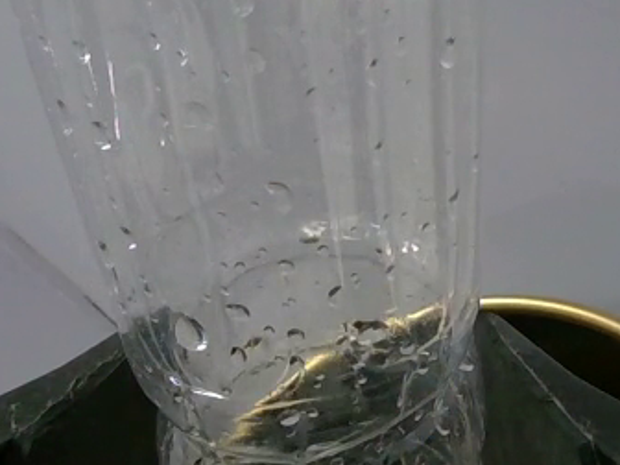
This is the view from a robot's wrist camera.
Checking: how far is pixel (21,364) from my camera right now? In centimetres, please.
61.8cm.

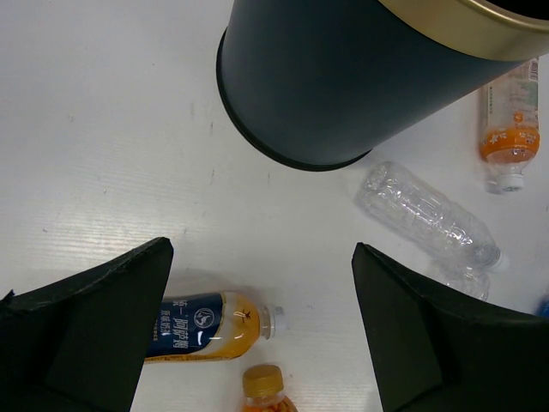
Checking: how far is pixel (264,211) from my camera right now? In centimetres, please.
38.0cm.

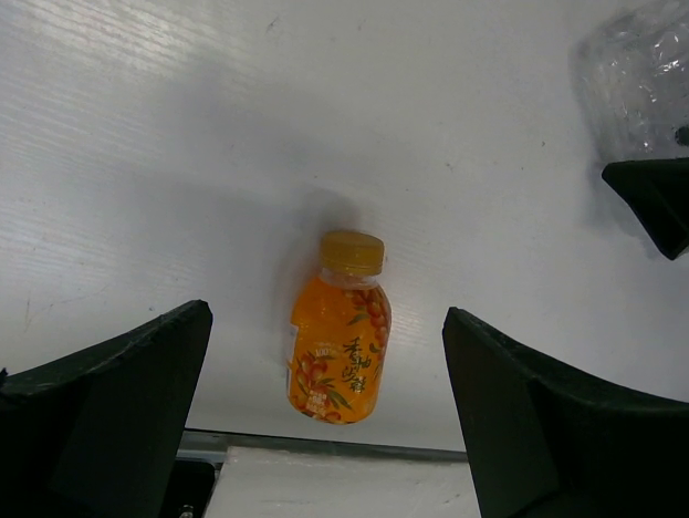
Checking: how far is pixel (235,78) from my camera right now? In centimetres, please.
23.6cm.

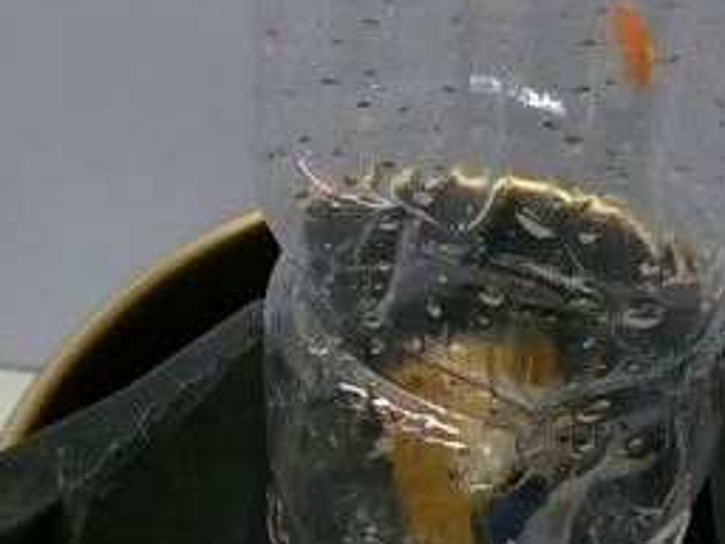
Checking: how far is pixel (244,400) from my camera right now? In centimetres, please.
12.7cm.

